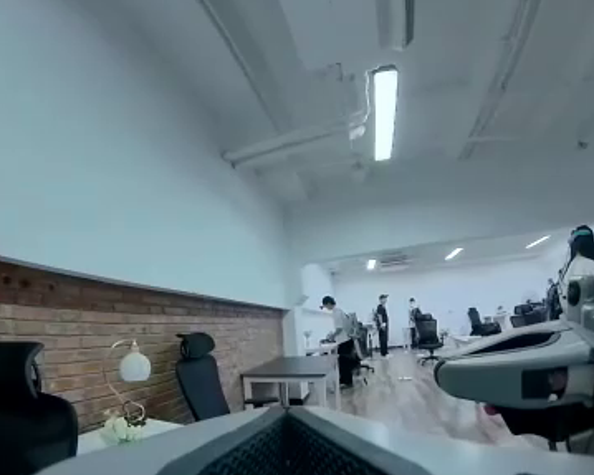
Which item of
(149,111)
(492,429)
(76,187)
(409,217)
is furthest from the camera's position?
(409,217)

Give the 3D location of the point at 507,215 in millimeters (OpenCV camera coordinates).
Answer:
(3021, -434, 3079)

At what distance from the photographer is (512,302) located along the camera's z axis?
4938mm

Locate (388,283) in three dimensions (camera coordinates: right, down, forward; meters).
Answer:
(2.165, 1.048, 5.654)

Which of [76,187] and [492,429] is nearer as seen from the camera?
[76,187]

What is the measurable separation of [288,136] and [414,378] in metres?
4.182

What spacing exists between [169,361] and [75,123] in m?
1.365

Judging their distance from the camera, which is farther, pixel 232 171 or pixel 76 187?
pixel 232 171

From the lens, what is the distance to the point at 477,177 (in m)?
3.341

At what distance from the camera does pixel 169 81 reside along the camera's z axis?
5.268 ft

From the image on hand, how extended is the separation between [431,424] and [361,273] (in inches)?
158.79

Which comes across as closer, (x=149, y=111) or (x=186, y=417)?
(x=186, y=417)

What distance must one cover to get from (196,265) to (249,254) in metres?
0.887

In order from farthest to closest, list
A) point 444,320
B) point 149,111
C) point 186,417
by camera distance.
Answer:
point 444,320, point 149,111, point 186,417

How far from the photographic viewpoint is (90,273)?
836 mm

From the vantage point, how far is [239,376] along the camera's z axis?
77.95 inches

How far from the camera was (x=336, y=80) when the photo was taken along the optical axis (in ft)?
7.188

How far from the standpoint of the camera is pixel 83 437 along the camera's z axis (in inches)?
22.76

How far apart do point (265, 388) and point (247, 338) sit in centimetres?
68.8

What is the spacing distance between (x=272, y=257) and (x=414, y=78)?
8.163 feet

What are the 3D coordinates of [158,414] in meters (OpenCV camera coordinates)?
(-0.786, 0.963, 1.046)

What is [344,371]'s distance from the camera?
11.651 ft

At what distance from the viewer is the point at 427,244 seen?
3.368 metres
